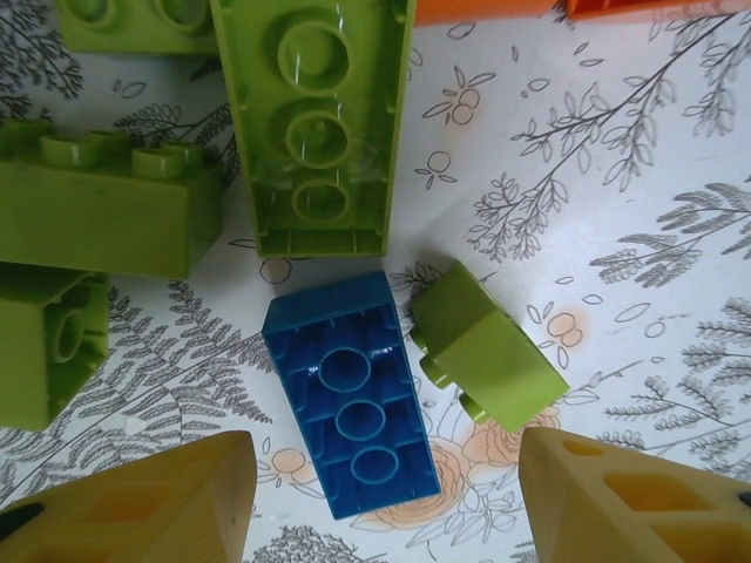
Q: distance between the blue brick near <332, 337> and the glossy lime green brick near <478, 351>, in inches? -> 1.4 inches.
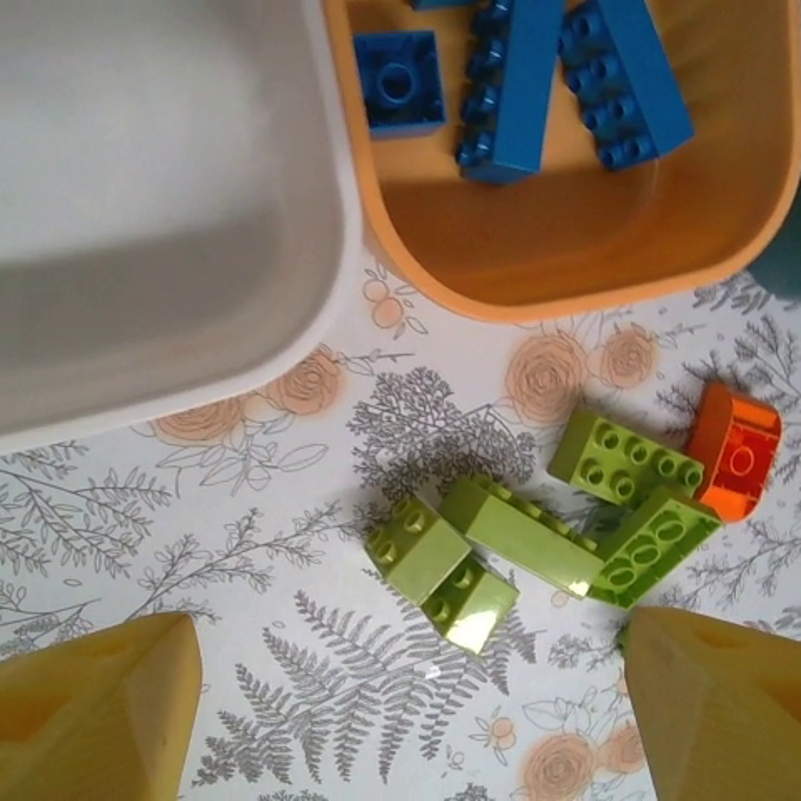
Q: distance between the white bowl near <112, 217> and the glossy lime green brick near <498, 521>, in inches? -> 7.0 inches.
